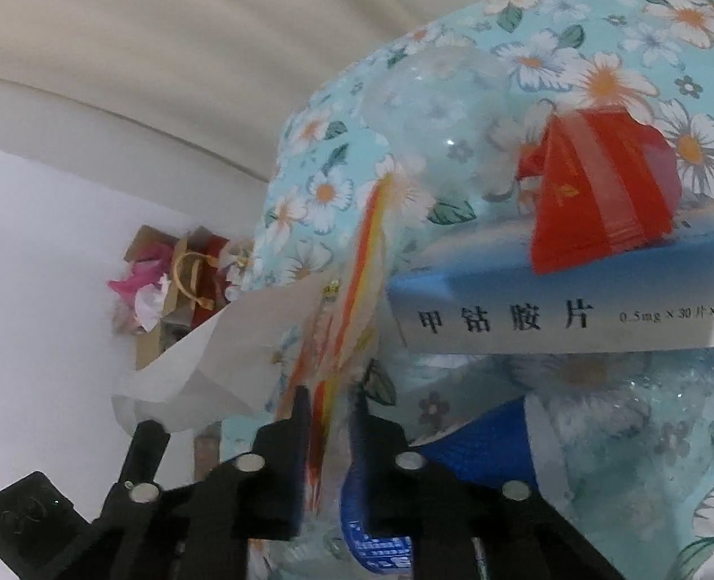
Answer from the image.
Checking: how far is pixel (128,476) from my camera right now?
1. 10 cm 2. 14 cm 3. 7 cm 4. 20 cm
2
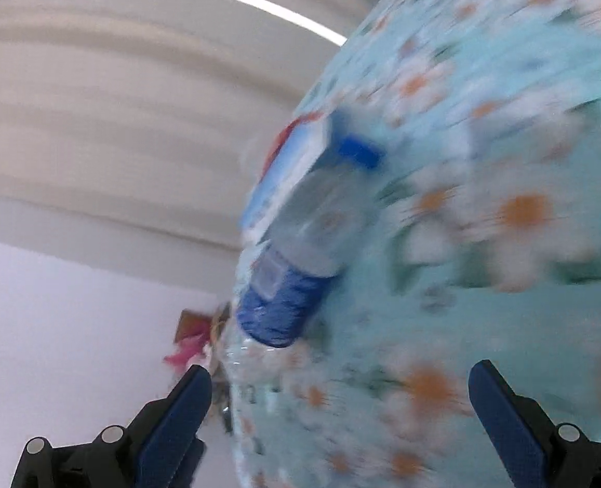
Checking: how far is pixel (300,64) from my camera right now?
1. 98 cm 2. 160 cm 3. 260 cm
1
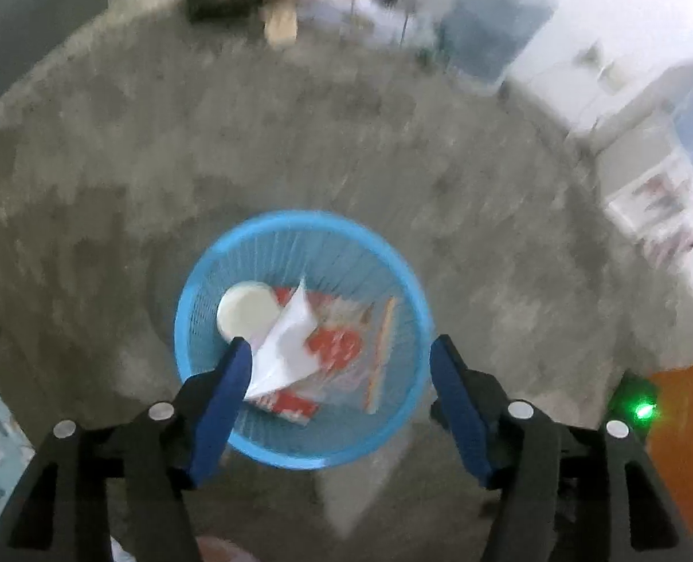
Checking: how far is pixel (76,60) from my camera right now?
1. 28 cm 2. 103 cm 3. 53 cm
3
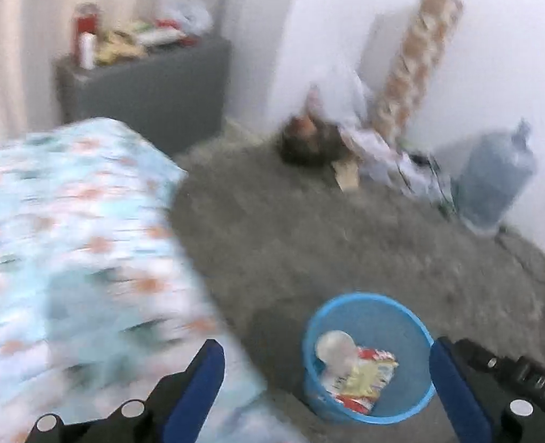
Checking: how far is pixel (273,388) from my camera right now?
1. 18 cm 2. 66 cm 3. 124 cm 4. 35 cm
2
